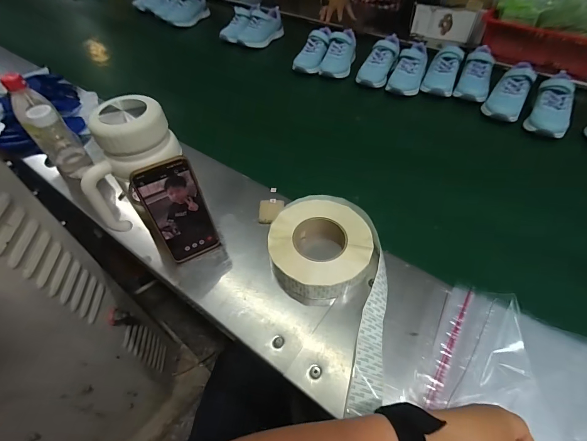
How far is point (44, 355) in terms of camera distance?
1.736ft

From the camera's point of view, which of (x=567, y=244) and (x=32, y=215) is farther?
(x=567, y=244)

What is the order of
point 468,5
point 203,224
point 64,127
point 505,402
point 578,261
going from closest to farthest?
point 505,402, point 203,224, point 578,261, point 64,127, point 468,5

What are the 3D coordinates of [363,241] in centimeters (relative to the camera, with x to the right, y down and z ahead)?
(10.3, 3.2, 45.7)

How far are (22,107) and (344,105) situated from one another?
0.737m

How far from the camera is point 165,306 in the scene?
118.3 cm

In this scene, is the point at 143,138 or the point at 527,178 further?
the point at 527,178

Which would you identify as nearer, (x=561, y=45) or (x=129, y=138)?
(x=129, y=138)

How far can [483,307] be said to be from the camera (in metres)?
0.405

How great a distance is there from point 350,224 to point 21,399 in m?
0.633

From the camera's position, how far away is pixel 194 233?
0.467m

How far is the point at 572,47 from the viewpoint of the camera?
777 mm

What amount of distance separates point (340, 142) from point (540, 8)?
0.592 metres

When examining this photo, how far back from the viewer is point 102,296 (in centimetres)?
63.5

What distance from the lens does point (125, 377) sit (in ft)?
2.413

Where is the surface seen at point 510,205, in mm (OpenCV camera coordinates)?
(464, -33, 660)

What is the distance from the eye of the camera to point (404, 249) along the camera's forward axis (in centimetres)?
83.0

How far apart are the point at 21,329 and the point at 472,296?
67.6 centimetres

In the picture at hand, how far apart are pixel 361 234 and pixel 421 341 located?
16.2 cm

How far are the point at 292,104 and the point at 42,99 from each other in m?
0.580

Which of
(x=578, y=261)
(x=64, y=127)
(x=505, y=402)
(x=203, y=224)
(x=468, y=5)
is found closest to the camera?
(x=505, y=402)

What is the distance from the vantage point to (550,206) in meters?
0.589

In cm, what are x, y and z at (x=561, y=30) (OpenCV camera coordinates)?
(67.5, -47.7, 77.7)
